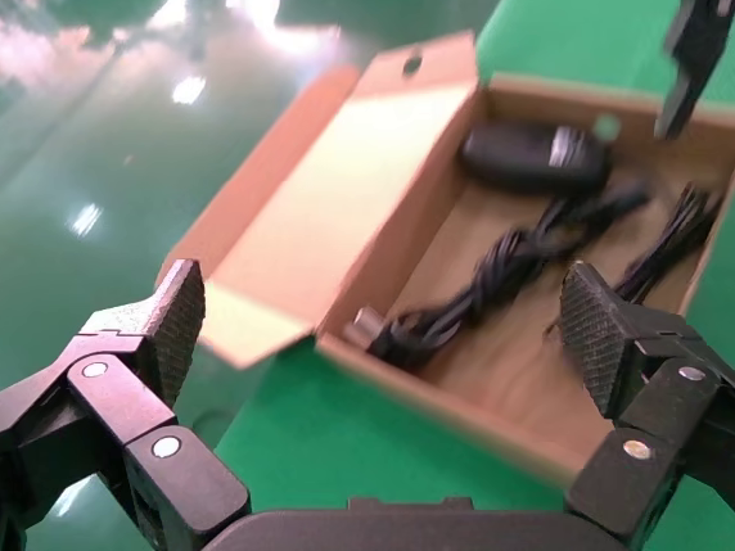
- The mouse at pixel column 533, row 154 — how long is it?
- It's 10.3 cm long.
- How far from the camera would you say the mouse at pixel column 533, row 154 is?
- Roughly 38.5 cm.
